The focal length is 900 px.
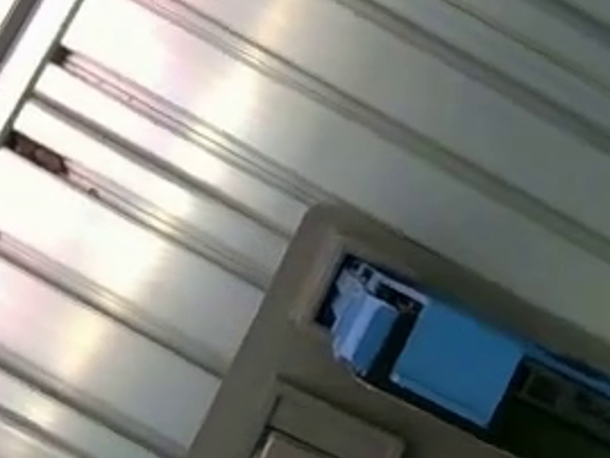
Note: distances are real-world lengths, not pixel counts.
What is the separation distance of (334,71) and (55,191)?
0.126 m

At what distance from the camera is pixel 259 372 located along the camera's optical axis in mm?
366

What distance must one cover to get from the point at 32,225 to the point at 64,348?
52 millimetres

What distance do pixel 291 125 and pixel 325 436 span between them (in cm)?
12.6

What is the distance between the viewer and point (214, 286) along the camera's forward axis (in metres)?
0.375

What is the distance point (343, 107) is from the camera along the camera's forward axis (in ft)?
1.238

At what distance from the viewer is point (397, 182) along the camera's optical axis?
37.5 cm

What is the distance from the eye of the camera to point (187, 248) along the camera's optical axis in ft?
1.232

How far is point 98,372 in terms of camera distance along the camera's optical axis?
376 mm

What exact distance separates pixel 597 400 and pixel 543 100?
184 mm

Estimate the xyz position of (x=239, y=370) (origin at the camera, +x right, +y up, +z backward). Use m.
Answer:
(-0.026, -0.057, -0.367)

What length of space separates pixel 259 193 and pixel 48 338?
105mm

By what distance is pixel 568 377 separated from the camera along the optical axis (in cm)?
22.8

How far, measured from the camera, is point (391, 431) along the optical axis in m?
0.363

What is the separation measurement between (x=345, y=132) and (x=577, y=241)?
0.354ft

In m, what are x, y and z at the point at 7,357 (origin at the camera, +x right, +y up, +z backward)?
(-0.122, -0.052, -0.376)

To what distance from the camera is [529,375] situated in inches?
8.66

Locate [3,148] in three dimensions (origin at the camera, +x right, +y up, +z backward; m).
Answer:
(-0.124, 0.034, -0.373)
